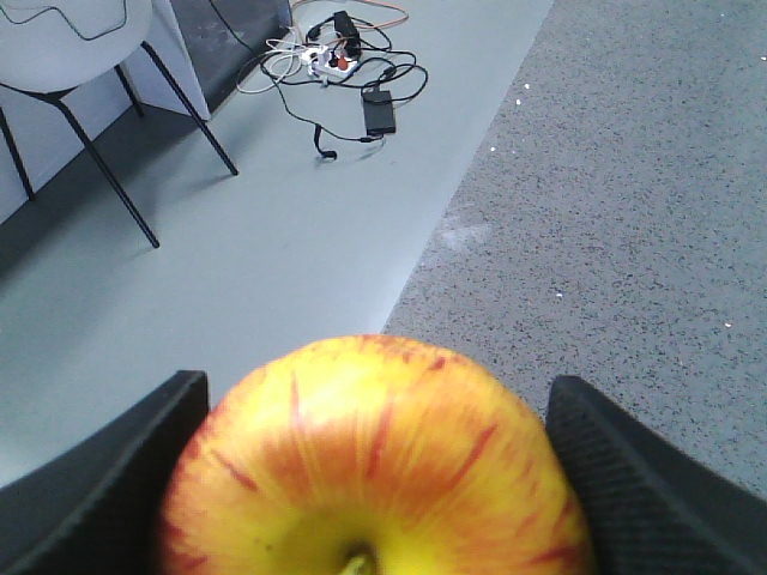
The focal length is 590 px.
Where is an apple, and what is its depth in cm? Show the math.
Location: (366, 454)
Edges: (181, 455), (554, 455)
Apparent size = 554 - 181 = 373 px
Real size: about 5.9 cm
Depth = focal length * real size / apparent size = 590 * 5.9 / 373 = 9.3 cm
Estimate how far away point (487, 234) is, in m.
0.57
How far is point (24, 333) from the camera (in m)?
1.57
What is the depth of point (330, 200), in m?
1.81
